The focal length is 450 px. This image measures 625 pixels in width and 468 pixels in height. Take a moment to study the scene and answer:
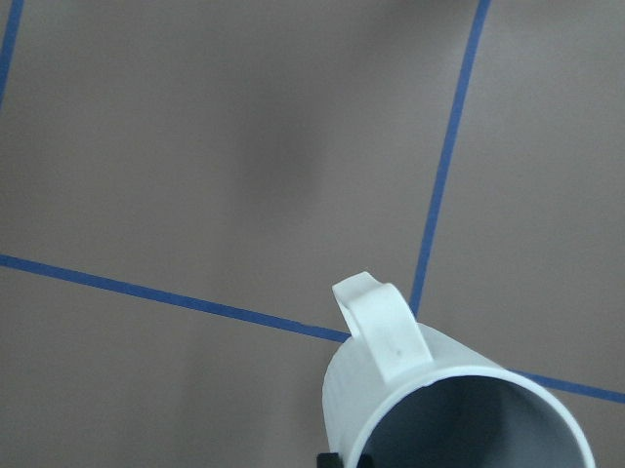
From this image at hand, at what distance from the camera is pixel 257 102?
0.41 meters

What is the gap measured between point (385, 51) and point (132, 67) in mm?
225

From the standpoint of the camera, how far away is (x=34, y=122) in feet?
1.29

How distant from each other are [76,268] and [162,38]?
216 millimetres

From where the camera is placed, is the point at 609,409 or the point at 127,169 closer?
the point at 127,169

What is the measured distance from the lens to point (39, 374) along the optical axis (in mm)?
401

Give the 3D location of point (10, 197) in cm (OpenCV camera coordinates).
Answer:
(-26.3, -3.4, 39.4)

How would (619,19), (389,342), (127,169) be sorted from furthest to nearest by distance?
(619,19)
(127,169)
(389,342)

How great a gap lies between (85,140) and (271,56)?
0.18m

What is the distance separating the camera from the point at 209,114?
0.40 meters

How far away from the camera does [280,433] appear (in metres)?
0.42

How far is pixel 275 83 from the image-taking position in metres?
0.41

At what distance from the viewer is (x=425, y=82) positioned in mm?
417

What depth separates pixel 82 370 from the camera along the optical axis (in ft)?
1.32

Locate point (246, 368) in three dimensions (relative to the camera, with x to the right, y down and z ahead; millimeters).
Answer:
(-60, 120, 414)

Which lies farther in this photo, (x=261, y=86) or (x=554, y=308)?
(x=554, y=308)

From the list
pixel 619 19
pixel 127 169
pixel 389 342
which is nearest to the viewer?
pixel 389 342

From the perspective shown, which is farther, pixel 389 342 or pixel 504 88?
pixel 504 88

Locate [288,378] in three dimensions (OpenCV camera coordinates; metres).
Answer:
(-0.022, 0.131, 0.417)

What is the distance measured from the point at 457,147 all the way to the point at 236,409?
31.5 centimetres

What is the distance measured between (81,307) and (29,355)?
0.06 meters

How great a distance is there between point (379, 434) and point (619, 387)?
35.3cm

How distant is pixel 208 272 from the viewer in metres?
0.41
